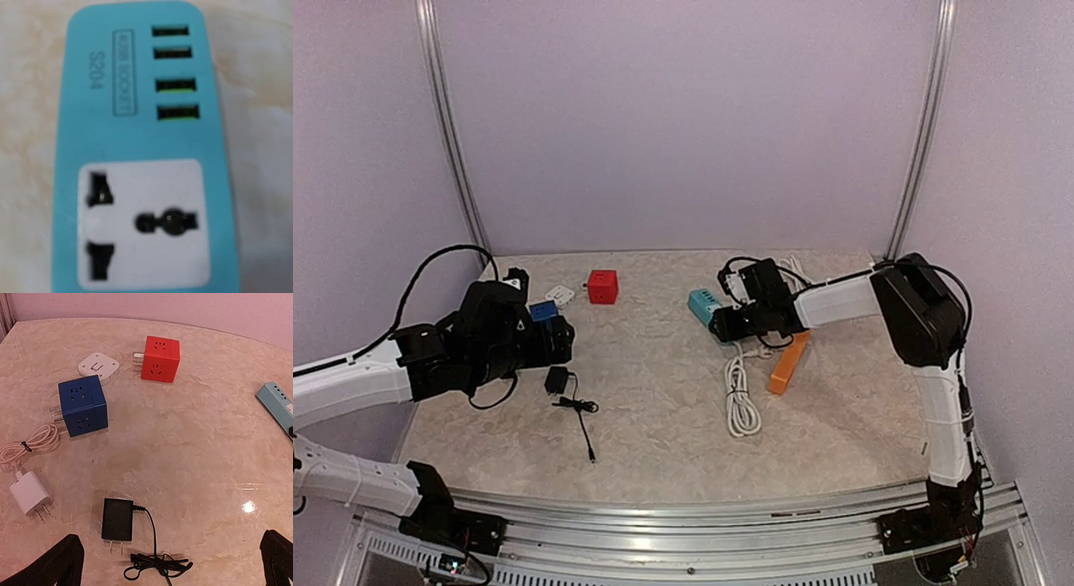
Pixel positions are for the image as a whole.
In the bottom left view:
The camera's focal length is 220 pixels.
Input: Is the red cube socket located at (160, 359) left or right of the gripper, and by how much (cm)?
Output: left by 1.2 centimeters
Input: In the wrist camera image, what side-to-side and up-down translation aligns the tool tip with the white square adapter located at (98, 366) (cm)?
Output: left by 12.0 centimeters, up by 4.9 centimeters
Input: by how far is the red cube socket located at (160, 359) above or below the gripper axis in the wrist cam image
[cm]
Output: up by 5.8 centimeters
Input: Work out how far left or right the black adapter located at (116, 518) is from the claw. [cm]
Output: left by 6.0 centimeters
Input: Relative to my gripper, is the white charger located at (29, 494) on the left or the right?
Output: left
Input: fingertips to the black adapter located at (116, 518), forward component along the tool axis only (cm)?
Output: around 10.6 centimeters
